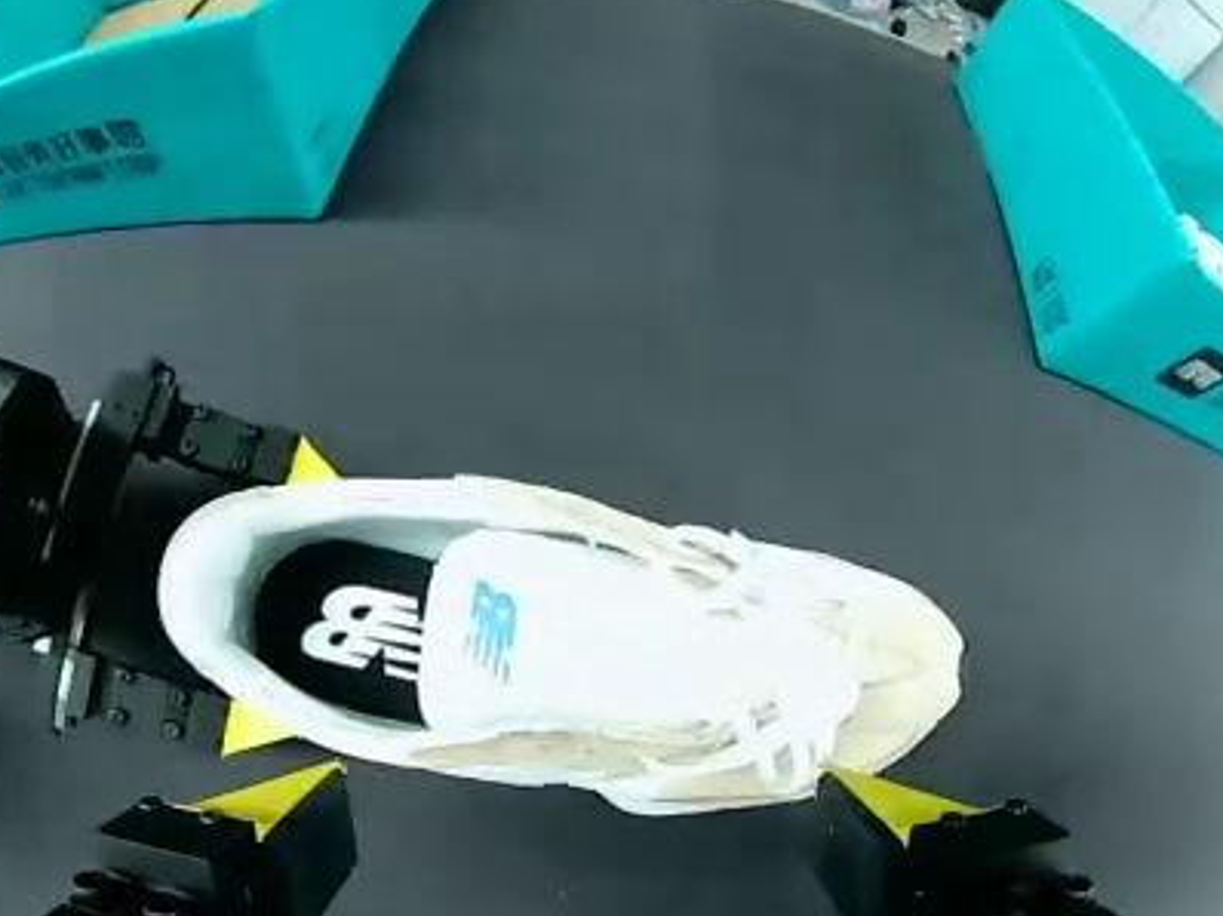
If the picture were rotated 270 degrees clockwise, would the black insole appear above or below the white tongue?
below
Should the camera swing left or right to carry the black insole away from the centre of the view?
right
